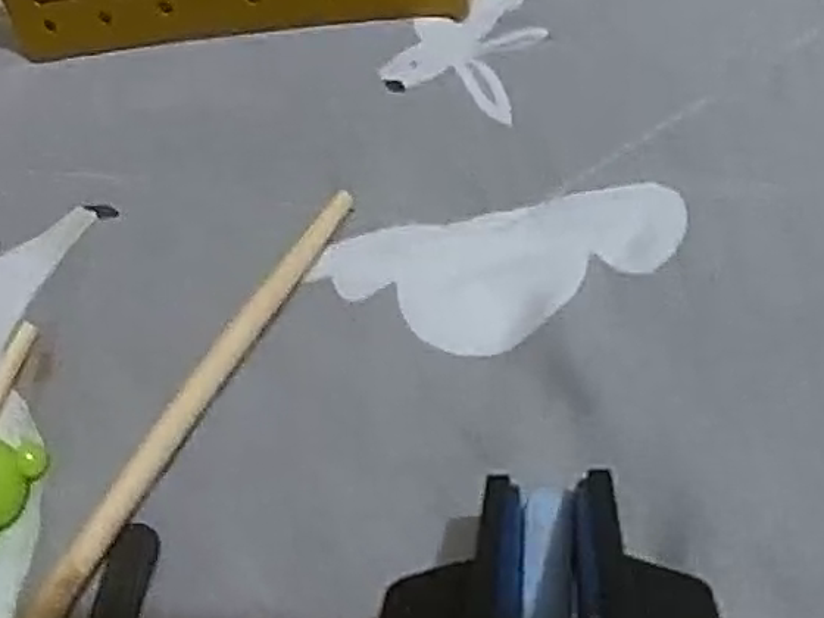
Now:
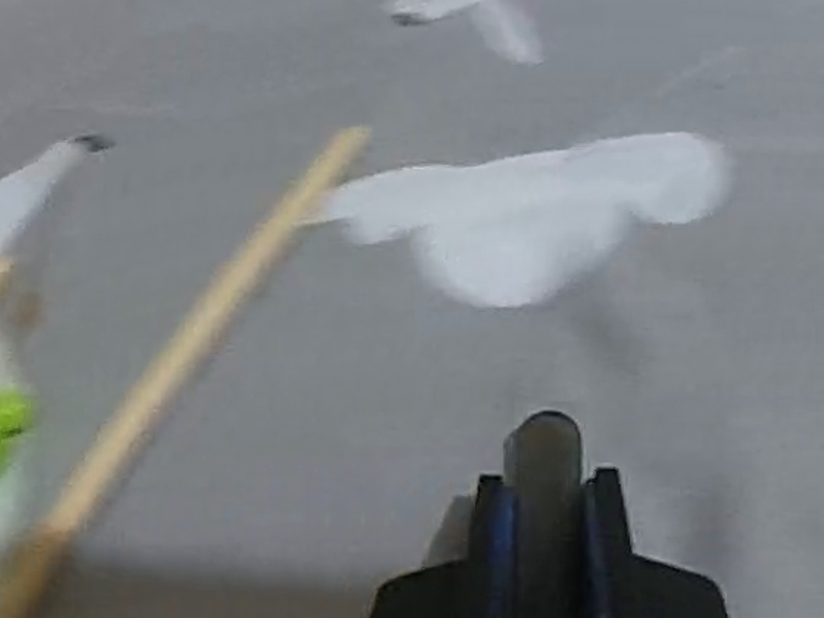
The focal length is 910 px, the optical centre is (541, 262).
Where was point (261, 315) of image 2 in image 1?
[255, 369]
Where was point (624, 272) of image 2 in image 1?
[590, 321]
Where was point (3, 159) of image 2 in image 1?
[22, 226]
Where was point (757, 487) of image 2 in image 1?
[711, 522]
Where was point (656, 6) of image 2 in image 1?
[633, 62]
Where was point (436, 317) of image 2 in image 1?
[414, 368]
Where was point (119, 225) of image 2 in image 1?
[129, 288]
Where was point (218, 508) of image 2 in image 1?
[214, 546]
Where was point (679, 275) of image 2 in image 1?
[643, 322]
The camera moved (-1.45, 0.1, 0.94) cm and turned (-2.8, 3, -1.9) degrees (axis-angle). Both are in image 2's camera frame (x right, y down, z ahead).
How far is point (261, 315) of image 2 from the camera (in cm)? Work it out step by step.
In image 1: (255, 369)
Lens distortion: too large to triangulate
Estimated depth ≈ 15.7 cm
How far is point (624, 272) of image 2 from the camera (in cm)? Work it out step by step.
In image 1: (590, 321)
Lens distortion: small
With the camera's turn undone = (590, 321) rotated by (2.8, -3, 1.9) degrees = (541, 277)
Shift in x = 541 - 624 = -83 px
Pixels from centre = 541 - 541 = 0 px
Depth = (focal length · move right - pixels from centre · move ahead) / shift = (910 · (-1.45) - 0 · 0.94) / (-83) = (-1319.5 - 0) / (-83) = -1319.5 / (-83) = 15.9 cm
